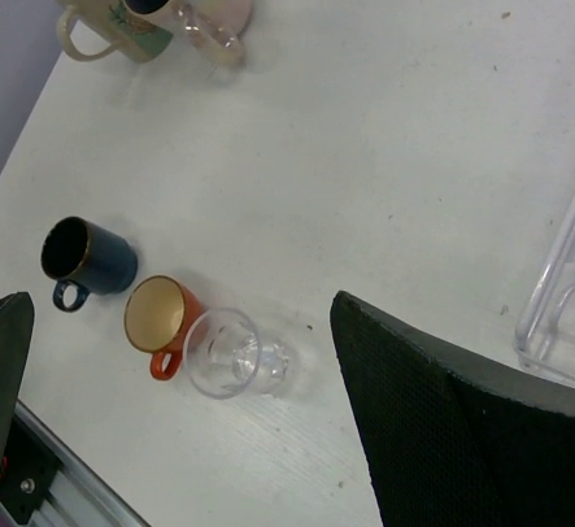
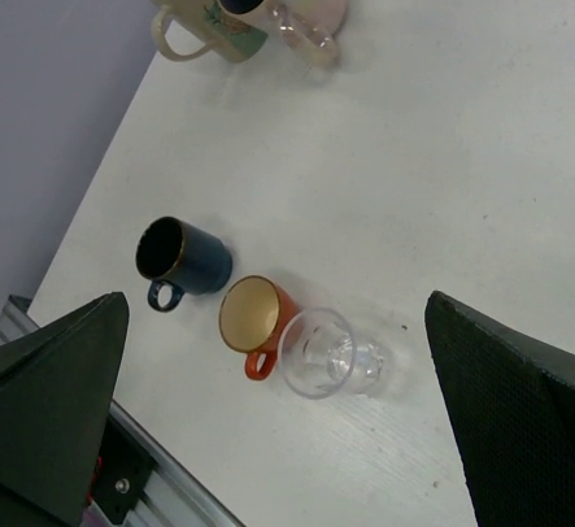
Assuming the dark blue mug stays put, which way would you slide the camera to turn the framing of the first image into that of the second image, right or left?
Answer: Left.
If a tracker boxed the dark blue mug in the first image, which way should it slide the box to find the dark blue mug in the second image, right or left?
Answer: Right.
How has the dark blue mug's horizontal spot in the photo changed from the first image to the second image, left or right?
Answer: Right.
